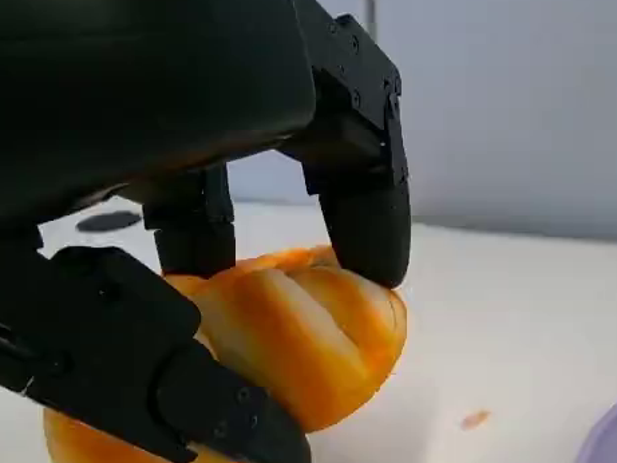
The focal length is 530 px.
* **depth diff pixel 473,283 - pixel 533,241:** -6.2 centimeters.
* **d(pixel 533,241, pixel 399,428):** 23.2 centimeters.
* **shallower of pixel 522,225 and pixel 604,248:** Pixel 604,248.
